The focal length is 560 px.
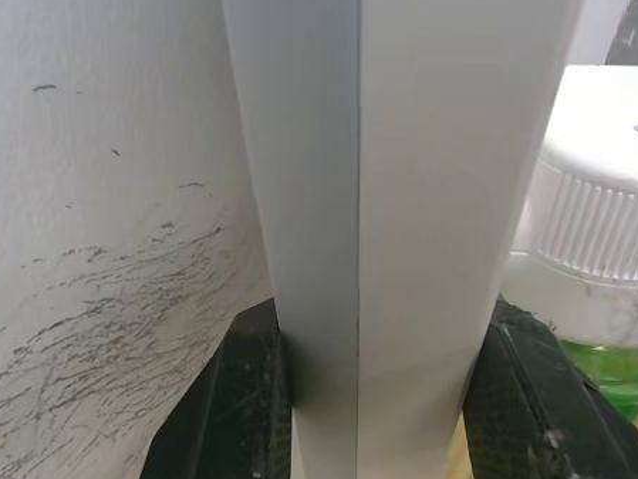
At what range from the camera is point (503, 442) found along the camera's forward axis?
0.222 feet

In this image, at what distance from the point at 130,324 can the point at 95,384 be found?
0.54 inches

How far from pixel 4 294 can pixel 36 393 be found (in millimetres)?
23

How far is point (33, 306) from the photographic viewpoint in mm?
93

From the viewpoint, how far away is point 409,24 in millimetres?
49

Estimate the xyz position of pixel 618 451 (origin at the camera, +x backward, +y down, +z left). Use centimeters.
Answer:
(-5.9, 2.3, -3.2)

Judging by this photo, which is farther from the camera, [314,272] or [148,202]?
[148,202]

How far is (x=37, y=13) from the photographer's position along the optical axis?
76mm

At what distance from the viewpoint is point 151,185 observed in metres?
0.10

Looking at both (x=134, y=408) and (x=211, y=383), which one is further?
(x=134, y=408)

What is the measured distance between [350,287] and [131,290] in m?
0.06

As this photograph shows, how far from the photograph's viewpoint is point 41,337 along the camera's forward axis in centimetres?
9.7

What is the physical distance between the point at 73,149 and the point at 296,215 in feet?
0.15

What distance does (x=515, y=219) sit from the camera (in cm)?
6.0

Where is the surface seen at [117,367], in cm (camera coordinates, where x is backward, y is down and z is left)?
(-11.5, 2.6, 4.2)

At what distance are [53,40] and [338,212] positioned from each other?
0.162 ft

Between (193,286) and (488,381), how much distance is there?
2.81 inches

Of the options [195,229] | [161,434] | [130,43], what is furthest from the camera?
[195,229]

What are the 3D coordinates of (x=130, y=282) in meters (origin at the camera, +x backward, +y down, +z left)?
(-0.108, 0.008, 0.036)

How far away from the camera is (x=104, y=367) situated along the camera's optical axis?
0.11 metres

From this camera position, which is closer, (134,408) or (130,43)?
(130,43)

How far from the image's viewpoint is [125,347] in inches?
4.53

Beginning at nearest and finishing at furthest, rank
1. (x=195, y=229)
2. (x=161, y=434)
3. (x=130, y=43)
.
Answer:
(x=161, y=434), (x=130, y=43), (x=195, y=229)
